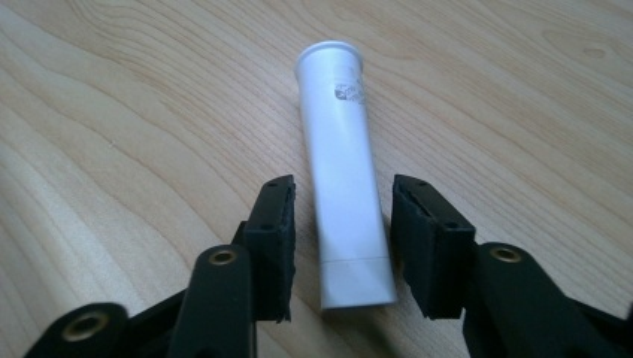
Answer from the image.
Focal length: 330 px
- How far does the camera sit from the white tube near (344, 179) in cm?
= 9.6
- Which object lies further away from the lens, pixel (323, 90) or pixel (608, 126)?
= pixel (608, 126)
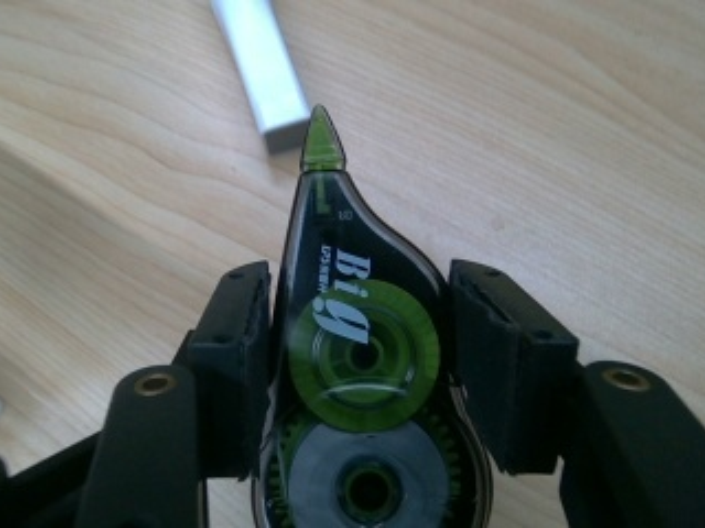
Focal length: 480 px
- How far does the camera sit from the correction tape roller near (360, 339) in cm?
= 8.9
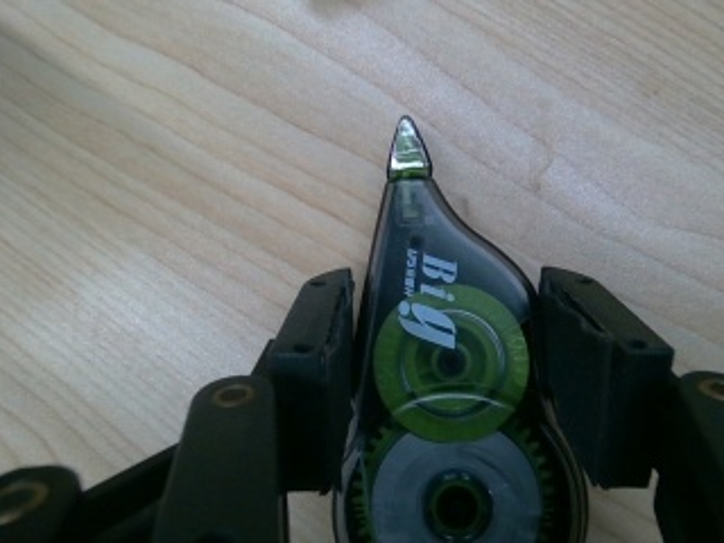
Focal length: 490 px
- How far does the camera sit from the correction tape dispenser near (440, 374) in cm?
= 8.0
